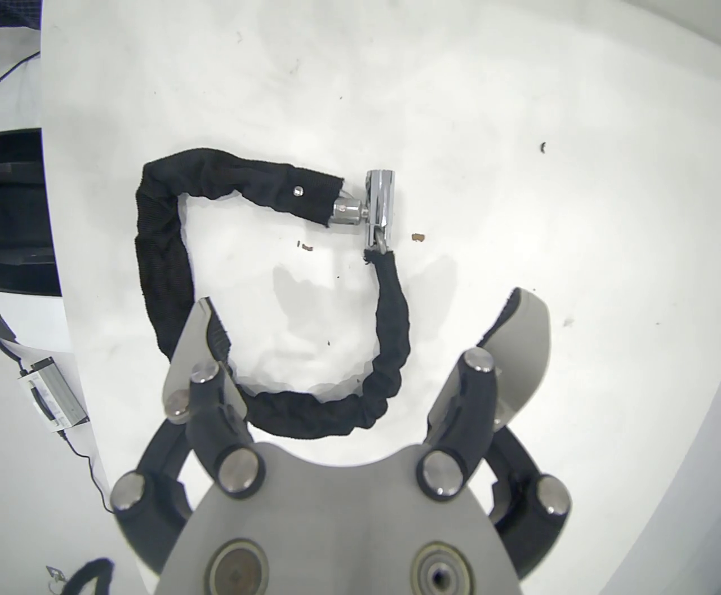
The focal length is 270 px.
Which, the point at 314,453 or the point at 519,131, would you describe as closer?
the point at 519,131

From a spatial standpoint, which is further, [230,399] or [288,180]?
[288,180]

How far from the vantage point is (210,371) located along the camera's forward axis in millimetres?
86

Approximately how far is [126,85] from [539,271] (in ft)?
1.054

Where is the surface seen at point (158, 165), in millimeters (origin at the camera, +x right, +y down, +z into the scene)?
(-117, -75, 162)

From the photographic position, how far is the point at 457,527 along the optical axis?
0.164 feet

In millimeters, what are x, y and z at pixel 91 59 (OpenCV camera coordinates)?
(-183, -163, 171)

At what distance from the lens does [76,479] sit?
1.091 metres

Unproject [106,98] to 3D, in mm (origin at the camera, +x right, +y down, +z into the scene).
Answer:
(-172, -135, 178)

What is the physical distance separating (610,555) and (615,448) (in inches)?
6.81

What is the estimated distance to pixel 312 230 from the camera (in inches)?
7.58

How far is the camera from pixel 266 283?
0.669 ft

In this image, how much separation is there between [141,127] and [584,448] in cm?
44.7

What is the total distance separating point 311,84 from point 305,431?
25.0cm

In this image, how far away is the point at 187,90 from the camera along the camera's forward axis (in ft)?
0.571

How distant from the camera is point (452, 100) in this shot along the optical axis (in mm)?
167

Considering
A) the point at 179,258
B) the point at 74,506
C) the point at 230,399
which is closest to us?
the point at 230,399

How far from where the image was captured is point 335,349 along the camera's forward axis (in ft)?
0.701

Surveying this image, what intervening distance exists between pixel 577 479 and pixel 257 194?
0.375m

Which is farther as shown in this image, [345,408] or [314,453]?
[314,453]

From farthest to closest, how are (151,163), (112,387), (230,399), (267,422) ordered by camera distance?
(112,387), (267,422), (151,163), (230,399)

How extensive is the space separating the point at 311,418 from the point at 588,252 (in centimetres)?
24.4

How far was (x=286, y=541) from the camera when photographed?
1.89 inches
